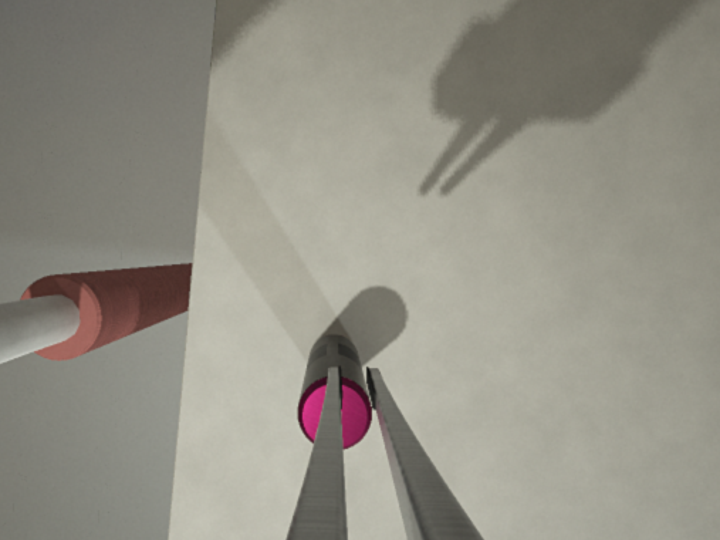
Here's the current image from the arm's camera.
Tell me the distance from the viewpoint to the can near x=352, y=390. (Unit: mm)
251 mm

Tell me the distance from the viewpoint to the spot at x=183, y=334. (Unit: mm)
1240 mm

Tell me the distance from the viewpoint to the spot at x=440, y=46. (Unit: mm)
375 mm

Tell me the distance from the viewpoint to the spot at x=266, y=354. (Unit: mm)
378 mm

